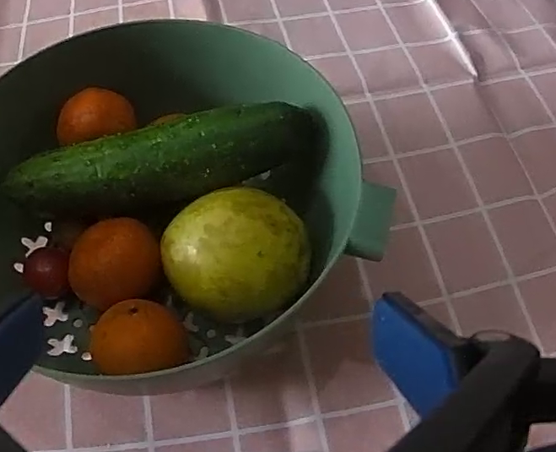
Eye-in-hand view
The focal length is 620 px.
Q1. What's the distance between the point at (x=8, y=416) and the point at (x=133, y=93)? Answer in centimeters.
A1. 18.2 cm

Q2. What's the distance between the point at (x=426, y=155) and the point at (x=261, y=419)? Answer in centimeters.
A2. 17.7 cm

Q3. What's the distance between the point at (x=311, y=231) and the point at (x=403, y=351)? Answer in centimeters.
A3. 17.3 cm

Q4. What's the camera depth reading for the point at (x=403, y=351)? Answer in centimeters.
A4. 12.5 cm

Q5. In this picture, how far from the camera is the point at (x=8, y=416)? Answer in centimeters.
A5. 27.5 cm

